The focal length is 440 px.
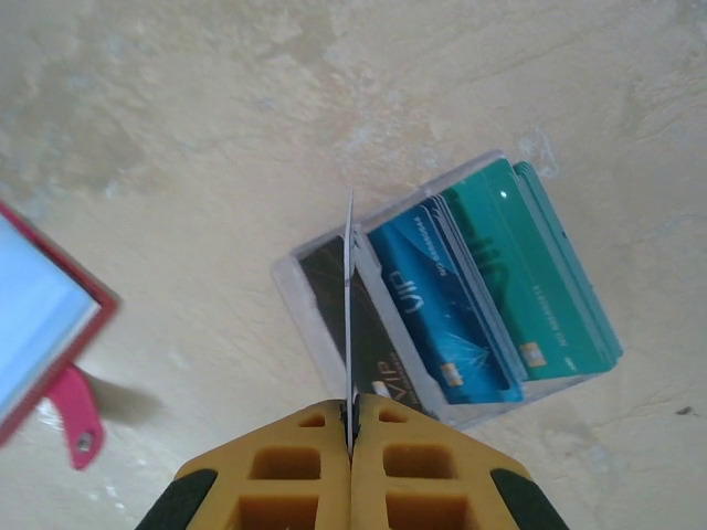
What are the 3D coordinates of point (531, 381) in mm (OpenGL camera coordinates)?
(82, -54, -197)

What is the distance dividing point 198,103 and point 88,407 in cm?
17.7

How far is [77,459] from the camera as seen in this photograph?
234 mm

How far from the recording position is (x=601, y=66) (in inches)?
9.65

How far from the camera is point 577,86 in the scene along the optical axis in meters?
0.245

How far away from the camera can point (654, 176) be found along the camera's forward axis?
0.800ft

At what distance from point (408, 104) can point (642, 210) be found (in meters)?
0.145

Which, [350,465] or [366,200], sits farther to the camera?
[366,200]

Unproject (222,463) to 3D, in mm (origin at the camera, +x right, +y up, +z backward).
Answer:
(-19, -30, -65)

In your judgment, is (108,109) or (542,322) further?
(108,109)

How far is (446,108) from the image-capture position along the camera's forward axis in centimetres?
24.4

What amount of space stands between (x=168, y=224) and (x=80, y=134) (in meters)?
0.072

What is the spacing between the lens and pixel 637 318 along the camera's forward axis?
241 mm

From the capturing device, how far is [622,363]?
0.790 ft

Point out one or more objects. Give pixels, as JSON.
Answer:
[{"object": "clear tray", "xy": [289, 274]}, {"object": "thin credit card", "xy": [349, 298]}]

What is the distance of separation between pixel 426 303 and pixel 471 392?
1.76 inches

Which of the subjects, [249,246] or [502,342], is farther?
[249,246]

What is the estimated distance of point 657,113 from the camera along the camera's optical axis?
0.245 meters
